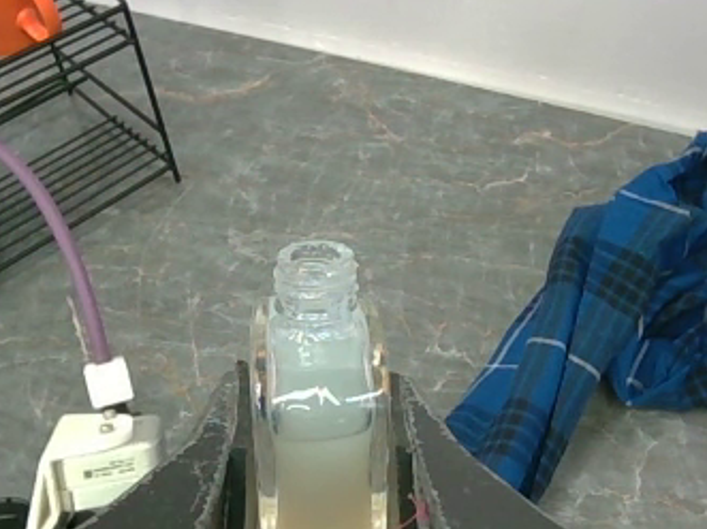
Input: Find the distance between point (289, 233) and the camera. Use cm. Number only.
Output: 66.8
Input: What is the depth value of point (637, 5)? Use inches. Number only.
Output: 27.6
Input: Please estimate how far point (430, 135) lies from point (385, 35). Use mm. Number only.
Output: 150
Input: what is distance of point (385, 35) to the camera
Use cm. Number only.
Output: 83.5
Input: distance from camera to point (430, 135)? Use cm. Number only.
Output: 74.5
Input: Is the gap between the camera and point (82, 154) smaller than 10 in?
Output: no
